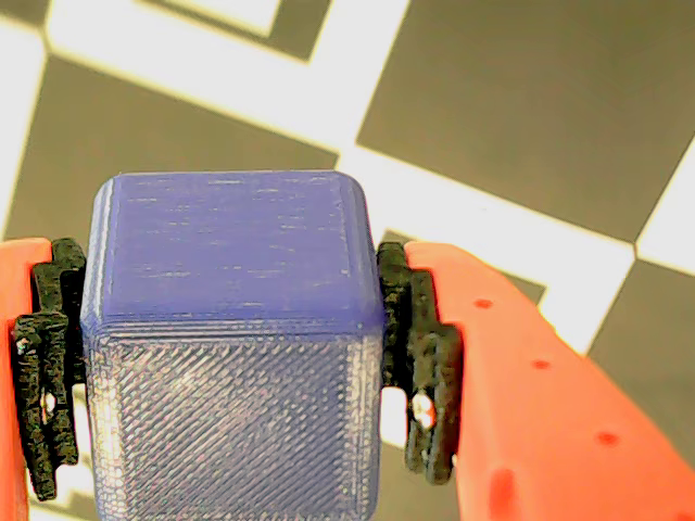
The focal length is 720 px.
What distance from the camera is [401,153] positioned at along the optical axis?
16.9 cm

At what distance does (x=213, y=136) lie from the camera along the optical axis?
0.170 metres

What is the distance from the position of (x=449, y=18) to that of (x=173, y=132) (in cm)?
7.0

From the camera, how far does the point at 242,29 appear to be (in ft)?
0.523

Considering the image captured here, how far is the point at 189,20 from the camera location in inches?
6.26

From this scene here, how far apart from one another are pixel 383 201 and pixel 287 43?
0.143 feet

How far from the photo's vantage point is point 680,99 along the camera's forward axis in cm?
16.2

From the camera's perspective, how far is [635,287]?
18.2 cm

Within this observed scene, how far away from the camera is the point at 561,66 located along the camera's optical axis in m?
0.160

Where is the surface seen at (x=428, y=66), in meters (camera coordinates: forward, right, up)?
(0.161, 0.013, 0.043)

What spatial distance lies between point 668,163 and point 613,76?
26 millimetres

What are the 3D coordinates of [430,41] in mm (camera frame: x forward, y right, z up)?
(159, 13, 49)

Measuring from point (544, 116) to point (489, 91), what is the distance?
0.014 m

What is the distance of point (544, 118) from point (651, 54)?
0.028 metres

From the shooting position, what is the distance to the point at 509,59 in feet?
0.523

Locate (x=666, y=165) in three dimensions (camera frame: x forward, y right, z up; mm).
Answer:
(169, 71, 22)

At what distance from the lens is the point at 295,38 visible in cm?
16.0
